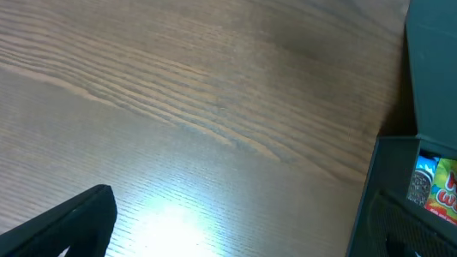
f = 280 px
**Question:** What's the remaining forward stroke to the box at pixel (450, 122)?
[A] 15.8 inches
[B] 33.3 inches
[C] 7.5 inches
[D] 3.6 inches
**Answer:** C

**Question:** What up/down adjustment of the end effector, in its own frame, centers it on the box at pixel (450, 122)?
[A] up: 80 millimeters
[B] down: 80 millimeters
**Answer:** B

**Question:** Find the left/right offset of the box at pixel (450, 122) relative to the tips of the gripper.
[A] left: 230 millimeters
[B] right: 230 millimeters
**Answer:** B

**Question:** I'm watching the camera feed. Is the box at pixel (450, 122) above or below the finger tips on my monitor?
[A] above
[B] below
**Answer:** A

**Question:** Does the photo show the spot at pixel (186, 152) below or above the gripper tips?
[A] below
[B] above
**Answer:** B

